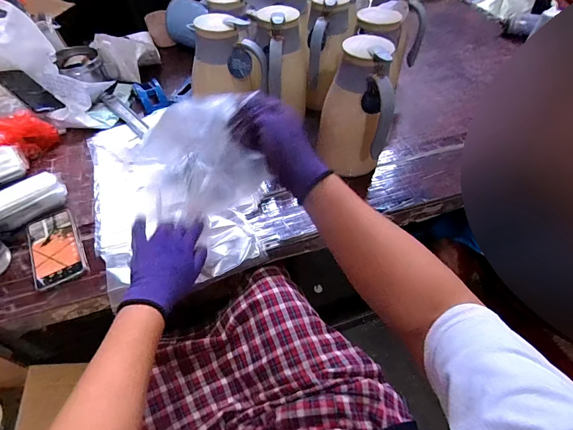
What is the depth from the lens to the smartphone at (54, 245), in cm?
57.7
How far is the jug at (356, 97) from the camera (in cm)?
62.5
